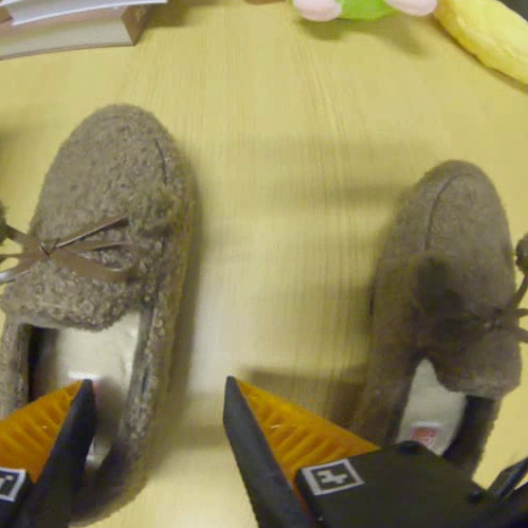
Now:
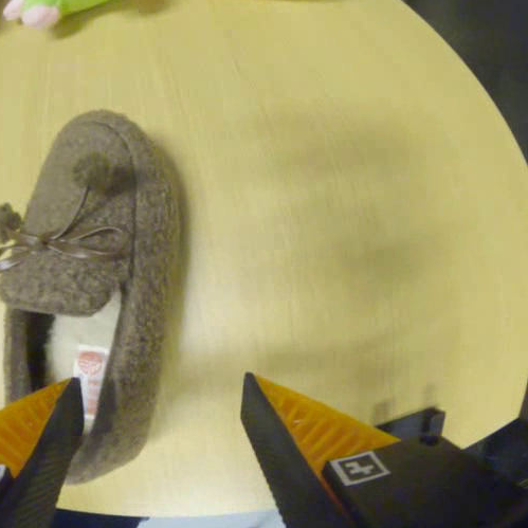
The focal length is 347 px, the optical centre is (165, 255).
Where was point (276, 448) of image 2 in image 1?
on the gripper
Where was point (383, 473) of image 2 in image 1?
on the gripper
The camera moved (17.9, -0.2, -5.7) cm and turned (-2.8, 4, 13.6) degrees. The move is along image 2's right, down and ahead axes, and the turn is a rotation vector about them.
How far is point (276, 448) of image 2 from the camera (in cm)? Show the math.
Match in image 1: it moves with the camera, so can't triangulate
Depth by eye ≈ 9.0 cm
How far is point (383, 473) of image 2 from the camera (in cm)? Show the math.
Match in image 1: it moves with the camera, so can't triangulate
Depth by eye ≈ 5.5 cm
